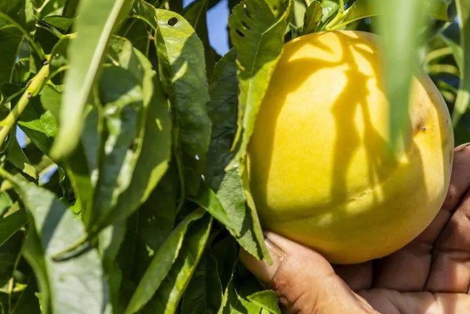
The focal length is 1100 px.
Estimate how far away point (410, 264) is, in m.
0.567
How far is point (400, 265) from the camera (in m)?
0.564
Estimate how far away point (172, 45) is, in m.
0.415
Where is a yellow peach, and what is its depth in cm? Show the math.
Position in the image: (345, 150)
Endpoints: (304, 35), (383, 255)
Span in the image = sqrt((383 - 304)^2 + (255 - 35)^2) = 234 px
True span ≈ 8.9 cm
Depth = focal length * true span / span in the image = 1100 * 8.9 / 234 = 41.8 cm
